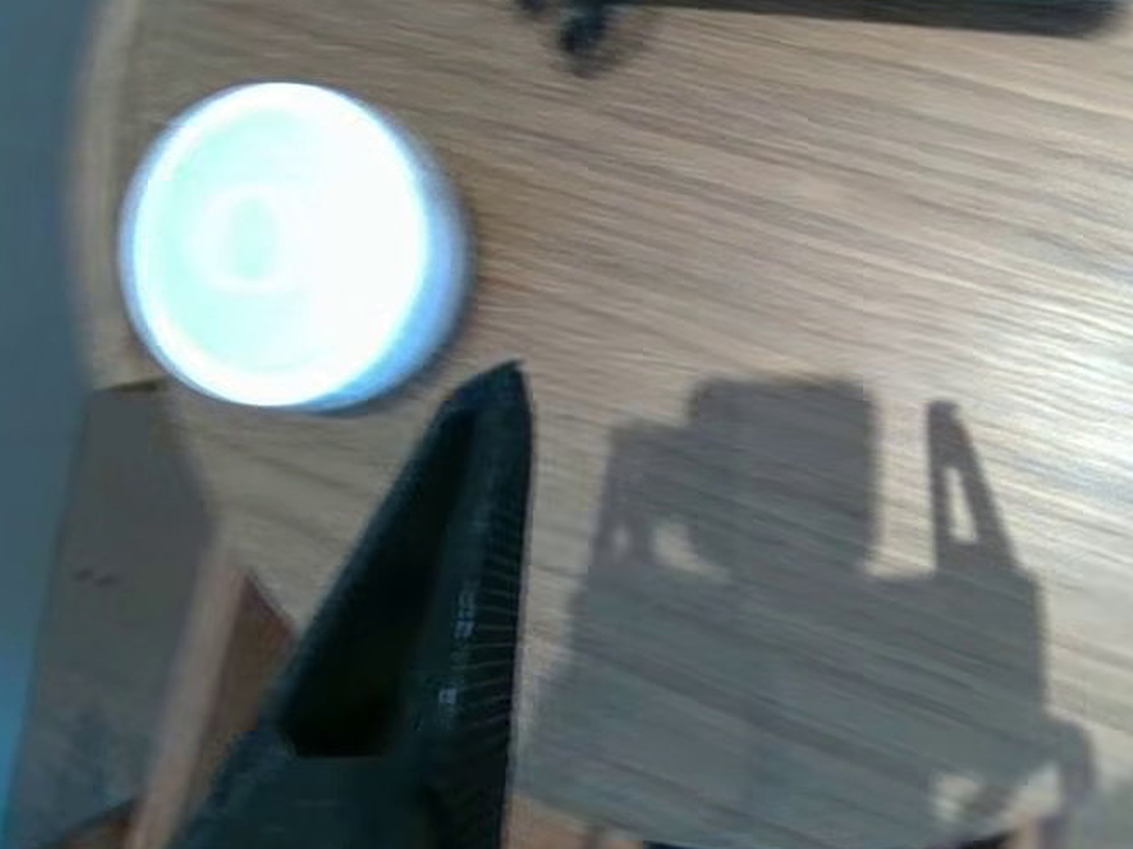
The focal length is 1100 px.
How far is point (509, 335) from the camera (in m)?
0.319
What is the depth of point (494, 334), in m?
0.320
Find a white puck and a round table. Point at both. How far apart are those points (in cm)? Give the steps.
White puck: pixel (286, 243), depth ≈ 26.9 cm
Round table: pixel (918, 169), depth ≈ 29.7 cm
Offset in the image plane ≈ 16.4 cm
Depth offset = 29.7 - 26.9 = 2.8 cm
Total distance = sqrt(offset in the image plane^2 + depth offset^2) = sqrt(16.4^2 + 2.8^2) = 16.6 cm
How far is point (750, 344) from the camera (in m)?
0.306
